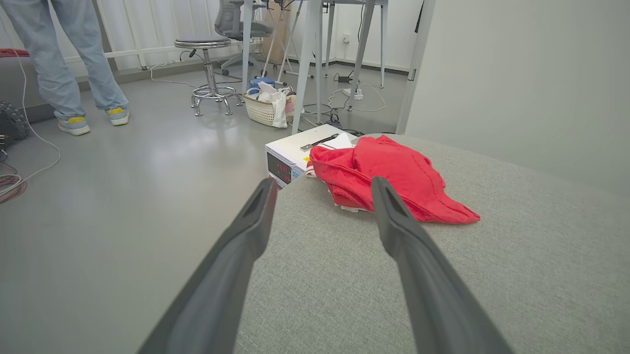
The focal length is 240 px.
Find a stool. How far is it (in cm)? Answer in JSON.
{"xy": [217, 42], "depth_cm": 136.4}
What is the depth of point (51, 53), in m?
1.04
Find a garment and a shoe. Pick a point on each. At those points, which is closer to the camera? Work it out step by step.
Garment: at (53, 86), depth: about 109.6 cm
Shoe: at (75, 126), depth: about 123.9 cm
Compare the depths: 109.6 < 123.9
Answer: garment
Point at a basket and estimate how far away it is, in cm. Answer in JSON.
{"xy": [261, 112], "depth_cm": 140.7}
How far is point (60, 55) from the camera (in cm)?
110.5
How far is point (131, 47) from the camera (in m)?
2.16
